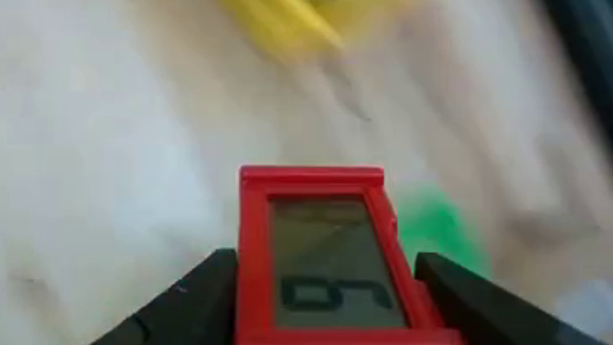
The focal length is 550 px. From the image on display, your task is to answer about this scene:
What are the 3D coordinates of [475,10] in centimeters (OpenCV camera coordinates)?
(9.3, -8.9, 30.9)

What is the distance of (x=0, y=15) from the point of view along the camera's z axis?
21.2 cm

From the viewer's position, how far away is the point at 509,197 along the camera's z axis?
0.937 ft

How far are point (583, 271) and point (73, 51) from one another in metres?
0.24

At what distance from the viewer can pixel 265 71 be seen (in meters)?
0.25

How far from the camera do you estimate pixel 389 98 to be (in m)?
0.27

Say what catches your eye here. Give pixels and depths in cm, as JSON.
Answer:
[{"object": "red block", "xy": [314, 290], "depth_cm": 9.3}]

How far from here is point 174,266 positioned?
215 mm

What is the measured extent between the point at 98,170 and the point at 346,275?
0.15 metres

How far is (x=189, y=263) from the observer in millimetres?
217

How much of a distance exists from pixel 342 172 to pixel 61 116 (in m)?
0.14

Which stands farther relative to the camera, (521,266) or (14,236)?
(521,266)

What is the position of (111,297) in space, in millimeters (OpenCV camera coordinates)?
(-74, 47, 203)

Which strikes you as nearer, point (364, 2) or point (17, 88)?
point (17, 88)

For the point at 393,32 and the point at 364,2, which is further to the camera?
the point at 393,32

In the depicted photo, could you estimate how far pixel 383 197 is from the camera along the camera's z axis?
0.405ft

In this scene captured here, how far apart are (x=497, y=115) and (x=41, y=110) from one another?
0.22m

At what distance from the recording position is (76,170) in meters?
0.21
